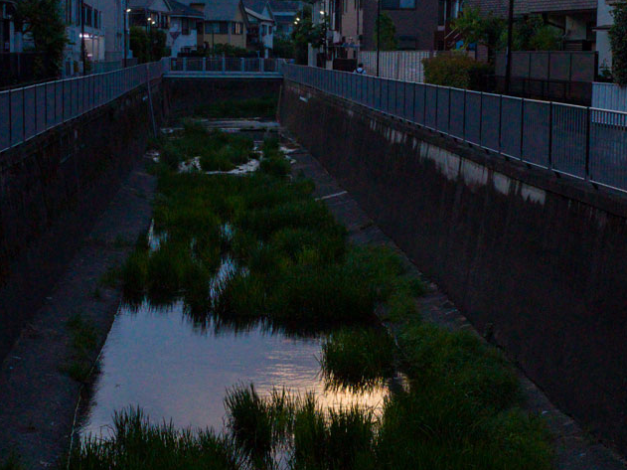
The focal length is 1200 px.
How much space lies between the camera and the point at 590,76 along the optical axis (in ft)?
97.3

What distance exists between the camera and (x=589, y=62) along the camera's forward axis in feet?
97.5

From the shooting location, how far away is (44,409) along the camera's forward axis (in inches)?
554

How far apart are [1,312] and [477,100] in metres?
9.48

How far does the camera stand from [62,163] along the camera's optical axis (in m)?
24.9

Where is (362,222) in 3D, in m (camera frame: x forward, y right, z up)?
(29.23, 1.19, 0.32)

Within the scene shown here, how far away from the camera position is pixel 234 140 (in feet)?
174

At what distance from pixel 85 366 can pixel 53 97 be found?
10.5m

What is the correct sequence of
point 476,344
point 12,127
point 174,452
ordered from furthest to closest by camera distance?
point 12,127 > point 476,344 > point 174,452

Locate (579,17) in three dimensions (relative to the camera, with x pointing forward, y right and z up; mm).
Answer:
(35695, 7915, 6469)

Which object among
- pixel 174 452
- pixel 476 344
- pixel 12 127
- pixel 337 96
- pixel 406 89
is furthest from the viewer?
pixel 337 96

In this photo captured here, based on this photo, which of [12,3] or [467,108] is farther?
[12,3]

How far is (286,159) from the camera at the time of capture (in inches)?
1796

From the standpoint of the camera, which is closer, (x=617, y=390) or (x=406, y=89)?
(x=617, y=390)

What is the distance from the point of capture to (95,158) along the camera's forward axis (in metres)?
31.1

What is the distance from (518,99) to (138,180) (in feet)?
75.5

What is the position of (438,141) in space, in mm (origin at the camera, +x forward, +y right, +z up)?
(23351, 2437, 1818)

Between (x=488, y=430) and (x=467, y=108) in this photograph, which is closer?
(x=488, y=430)

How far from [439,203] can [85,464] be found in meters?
12.1

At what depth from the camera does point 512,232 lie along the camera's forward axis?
17095mm

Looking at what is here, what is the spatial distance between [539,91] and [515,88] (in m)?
2.53

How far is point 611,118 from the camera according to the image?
46.6 feet

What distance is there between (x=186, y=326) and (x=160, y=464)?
884cm
